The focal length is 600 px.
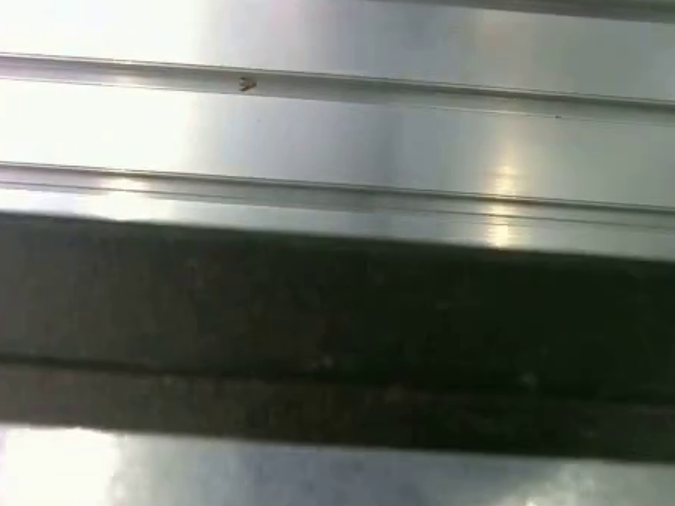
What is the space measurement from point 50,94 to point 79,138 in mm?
20

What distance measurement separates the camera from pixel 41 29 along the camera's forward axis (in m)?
0.207

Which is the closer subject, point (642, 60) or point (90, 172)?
point (90, 172)

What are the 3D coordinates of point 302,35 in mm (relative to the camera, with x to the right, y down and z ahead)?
(-13, -81, 217)

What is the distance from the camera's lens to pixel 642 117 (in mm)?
230

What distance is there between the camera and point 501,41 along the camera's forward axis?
224 millimetres

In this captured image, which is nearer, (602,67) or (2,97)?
(2,97)

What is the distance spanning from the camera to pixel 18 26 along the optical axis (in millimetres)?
206

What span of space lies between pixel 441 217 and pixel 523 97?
2.18 inches

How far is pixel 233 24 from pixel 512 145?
0.113m

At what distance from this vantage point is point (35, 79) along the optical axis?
0.209 m

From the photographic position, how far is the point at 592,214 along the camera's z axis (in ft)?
0.746

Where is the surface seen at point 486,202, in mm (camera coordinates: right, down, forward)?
(54, -19, 223)

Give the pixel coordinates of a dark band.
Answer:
(293, 329)

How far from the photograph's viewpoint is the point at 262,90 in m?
0.220

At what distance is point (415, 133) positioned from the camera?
22.2cm
